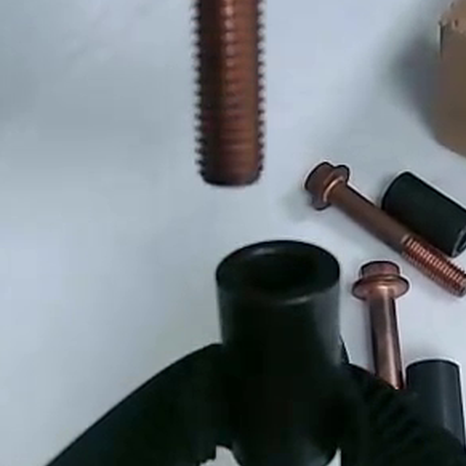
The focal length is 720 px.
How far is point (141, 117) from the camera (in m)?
0.325
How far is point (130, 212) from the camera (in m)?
0.302
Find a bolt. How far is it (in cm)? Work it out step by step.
Position in the image: (327, 184)
Edge pixels: (312, 171), (450, 292)
Size in the image = sqrt((450 - 312)^2 + (292 - 171)^2) = 184 px
Real size: about 7.1 cm
Depth = focal length * real size / size in the image = 720 * 7.1 / 184 = 27.8 cm
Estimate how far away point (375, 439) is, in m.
0.110
